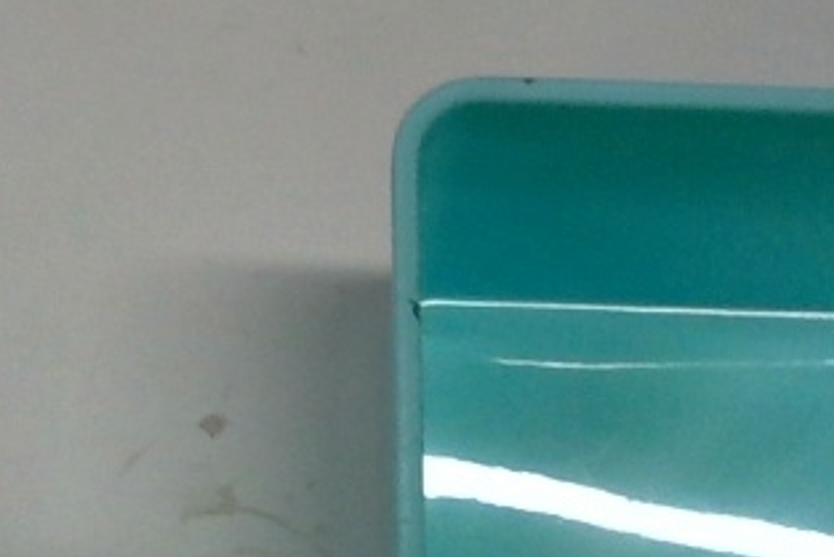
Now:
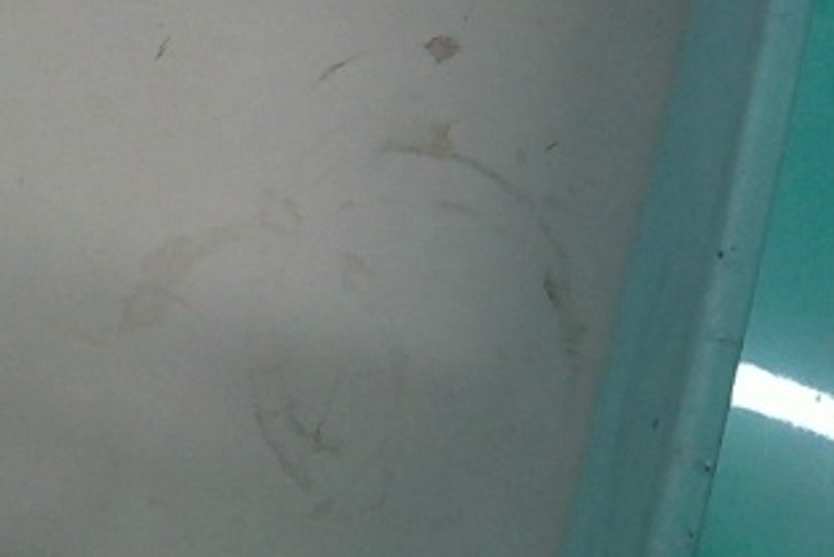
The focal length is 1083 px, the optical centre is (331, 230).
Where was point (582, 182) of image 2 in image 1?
[339, 507]
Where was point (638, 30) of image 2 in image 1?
[355, 377]
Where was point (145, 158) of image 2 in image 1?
out of view
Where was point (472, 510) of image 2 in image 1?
out of view
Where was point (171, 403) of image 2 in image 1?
out of view
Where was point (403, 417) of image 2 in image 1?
out of view
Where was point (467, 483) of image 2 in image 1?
out of view
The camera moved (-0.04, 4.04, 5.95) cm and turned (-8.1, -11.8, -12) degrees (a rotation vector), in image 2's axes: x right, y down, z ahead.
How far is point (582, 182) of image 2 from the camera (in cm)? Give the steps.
Match in image 1: (339, 507)
Lens distortion: small
Without the rotation = (339, 507) rotated by (8.1, 11.8, 12) degrees = (519, 372)
Disparity in y = 372 - 182 = 190 px
Pixels from centre = 372 - 230 = 142 px
Depth = (focal length × move down - pixels from centre × move ahead) / disparity = (1083 × 4.04 - 142 × 5.95) / 190 = (4375.32 - 844.9) / 190 = 3530.42 / 190 = 18.6 cm
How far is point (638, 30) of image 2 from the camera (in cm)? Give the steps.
Match in image 1: (355, 377)
Lens distortion: small
Without the rotation = (355, 377) rotated by (8.1, 11.8, 12) degrees = (564, 251)
Disparity in y = 251 - 30 = 221 px
Pixels from centre = 251 - 230 = 21 px
Depth = (focal length × move down - pixels from centre × move ahead) / disparity = (1083 × 4.04 - 21 × 5.95) / 221 = (4375.32 - 124.95) / 221 = 4250.37 / 221 = 19.2 cm
